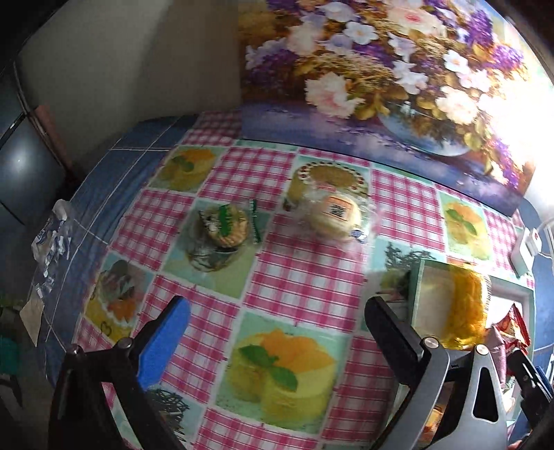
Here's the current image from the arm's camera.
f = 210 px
Question: depth of the spot at pixel <148, 102> relative to the spot at pixel <246, 198>, how much more
A) 0.150 m
B) 0.091 m
Answer: A)

Question: When you look at this photo, can you tell me which of the two, the green label at pixel <227, 225> or the spot at pixel <253, 167>, is positioned farther away from the camera that took it?
A) the green label at pixel <227, 225>
B) the spot at pixel <253, 167>
Answer: B)

Question: Depth of the spot at pixel <431, 106> from the viewer?
A) 0.205 m
B) 0.295 m
Answer: A)

